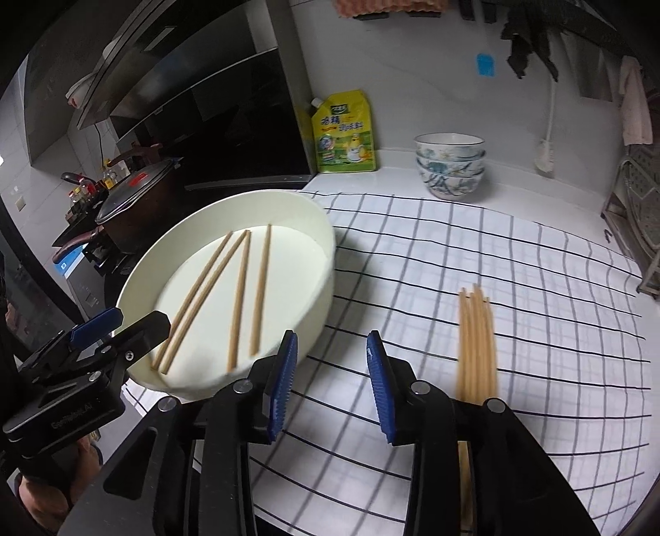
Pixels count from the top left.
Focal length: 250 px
true distance pixel column 526, row 135 to pixel column 252, row 291: 53.8 centimetres
depth reading for pixel column 418, row 202: 35.6 centimetres
real distance pixel column 234, row 116 to pixel column 383, row 262: 46.2 centimetres
pixel column 526, row 135 distance from lens: 30.7 centimetres
depth reading for pixel column 510, row 190: 38.0 centimetres
closest to lens, pixel column 234, row 116 or pixel column 383, row 262: pixel column 383, row 262
estimated depth of pixel column 534, row 181: 35.4 centimetres
